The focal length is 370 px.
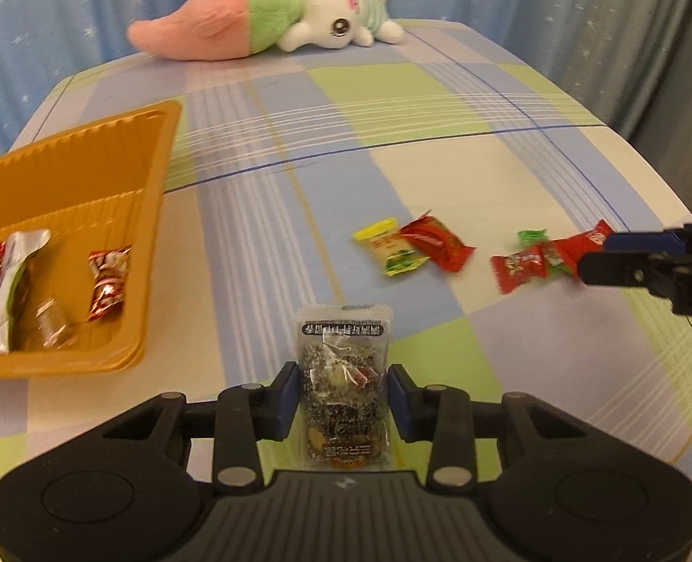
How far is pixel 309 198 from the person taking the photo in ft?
0.895

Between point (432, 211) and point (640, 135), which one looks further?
point (640, 135)

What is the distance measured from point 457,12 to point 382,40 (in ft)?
1.185

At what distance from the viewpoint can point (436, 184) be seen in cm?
29.1

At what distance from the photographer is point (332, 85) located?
38.0 centimetres

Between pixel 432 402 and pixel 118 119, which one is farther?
pixel 118 119

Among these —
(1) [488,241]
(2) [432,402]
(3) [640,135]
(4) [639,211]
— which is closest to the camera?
(2) [432,402]

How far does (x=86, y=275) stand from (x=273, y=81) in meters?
0.300

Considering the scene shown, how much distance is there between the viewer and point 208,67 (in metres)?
0.412

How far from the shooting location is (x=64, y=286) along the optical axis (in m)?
0.215

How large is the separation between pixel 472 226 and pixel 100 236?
0.292m

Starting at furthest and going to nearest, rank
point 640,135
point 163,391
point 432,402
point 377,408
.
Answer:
point 640,135
point 163,391
point 377,408
point 432,402

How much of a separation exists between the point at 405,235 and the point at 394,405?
138 mm

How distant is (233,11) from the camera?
33.4 cm

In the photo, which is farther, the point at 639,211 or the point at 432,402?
the point at 639,211

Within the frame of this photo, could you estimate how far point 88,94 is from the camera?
0.389 m

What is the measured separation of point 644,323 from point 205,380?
322 mm

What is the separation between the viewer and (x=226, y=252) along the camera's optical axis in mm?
241

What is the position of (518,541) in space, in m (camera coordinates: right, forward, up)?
(0.027, 0.042, -0.040)

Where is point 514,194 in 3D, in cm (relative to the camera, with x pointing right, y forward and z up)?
(14.7, 29.2, 7.5)

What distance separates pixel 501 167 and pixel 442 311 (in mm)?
176

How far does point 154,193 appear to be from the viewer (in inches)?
7.12

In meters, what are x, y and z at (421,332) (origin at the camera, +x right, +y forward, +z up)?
(0.045, 0.215, -0.030)
